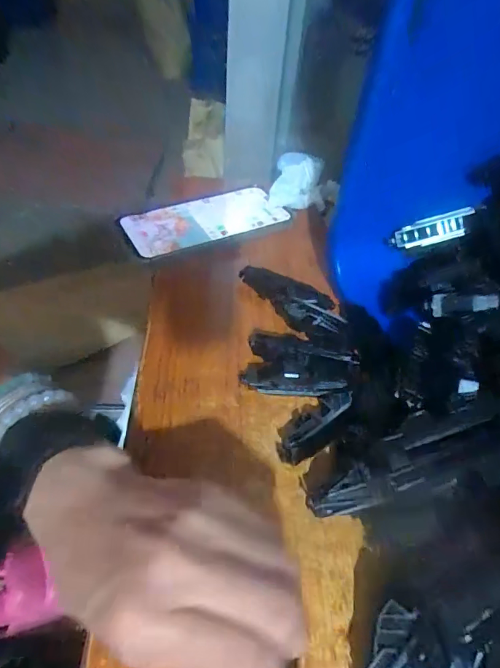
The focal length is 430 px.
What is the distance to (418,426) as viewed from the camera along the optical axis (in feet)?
0.776

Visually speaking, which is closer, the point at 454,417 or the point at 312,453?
the point at 454,417

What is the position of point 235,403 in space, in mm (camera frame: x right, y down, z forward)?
(-10, 46, 284)

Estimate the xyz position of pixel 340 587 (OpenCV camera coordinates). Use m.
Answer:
(0.045, 0.127, 0.213)

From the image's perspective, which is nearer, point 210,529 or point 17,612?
point 210,529

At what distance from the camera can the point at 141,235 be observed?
0.390m

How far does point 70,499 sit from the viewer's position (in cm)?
18.9

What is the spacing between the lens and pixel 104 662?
0.594 feet

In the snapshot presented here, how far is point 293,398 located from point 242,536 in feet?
0.436

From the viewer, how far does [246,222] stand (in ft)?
1.387

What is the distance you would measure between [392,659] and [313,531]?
0.212 ft

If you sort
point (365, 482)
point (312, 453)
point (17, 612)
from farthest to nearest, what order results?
1. point (17, 612)
2. point (312, 453)
3. point (365, 482)

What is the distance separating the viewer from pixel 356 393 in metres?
0.284

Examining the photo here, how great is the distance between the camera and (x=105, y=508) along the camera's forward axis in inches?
7.04

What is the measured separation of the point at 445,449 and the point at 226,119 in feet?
1.591

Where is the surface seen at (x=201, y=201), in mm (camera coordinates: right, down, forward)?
(-51, -137, 442)

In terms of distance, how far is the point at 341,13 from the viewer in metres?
0.528

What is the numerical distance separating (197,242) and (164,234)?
0.031 metres

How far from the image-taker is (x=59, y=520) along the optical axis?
185 millimetres

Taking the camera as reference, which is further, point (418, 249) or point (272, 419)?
point (418, 249)

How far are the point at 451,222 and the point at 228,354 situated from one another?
0.689 feet

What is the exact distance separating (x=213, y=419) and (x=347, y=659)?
141 millimetres

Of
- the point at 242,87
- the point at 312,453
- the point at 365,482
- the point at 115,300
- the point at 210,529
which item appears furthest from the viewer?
the point at 242,87
